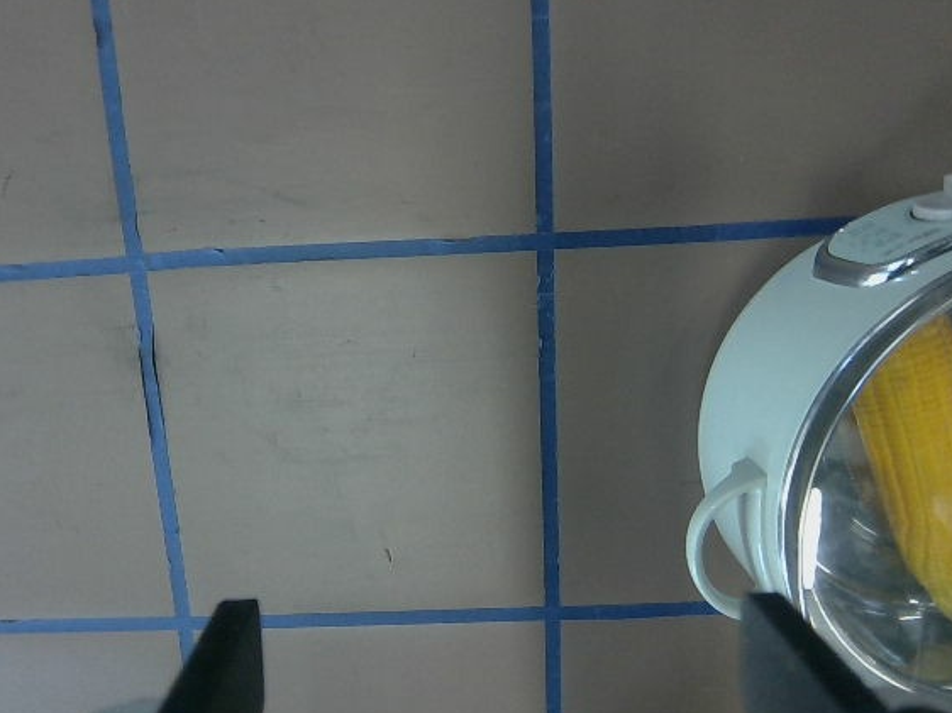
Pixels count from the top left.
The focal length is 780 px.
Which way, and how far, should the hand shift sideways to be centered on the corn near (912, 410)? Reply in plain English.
The horizontal offset in the image from the tool tip to the corn near (912, 410) is 21.5 centimetres to the right.

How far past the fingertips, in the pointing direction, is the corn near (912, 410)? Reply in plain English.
The forward offset of the corn near (912, 410) from the gripper's fingertips along the gripper's axis is 21.1 centimetres.

